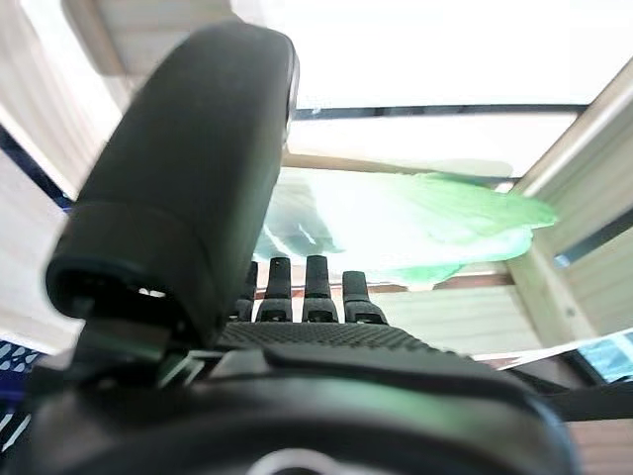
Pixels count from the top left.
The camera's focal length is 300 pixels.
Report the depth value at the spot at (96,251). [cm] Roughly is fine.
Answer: 5 cm
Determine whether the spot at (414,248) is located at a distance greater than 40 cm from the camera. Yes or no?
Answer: No
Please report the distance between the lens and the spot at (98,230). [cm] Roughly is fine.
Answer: 5 cm
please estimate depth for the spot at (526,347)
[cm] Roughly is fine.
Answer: 27 cm
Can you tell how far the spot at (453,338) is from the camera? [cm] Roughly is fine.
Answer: 27 cm
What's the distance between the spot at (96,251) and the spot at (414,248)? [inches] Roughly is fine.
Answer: 8 in
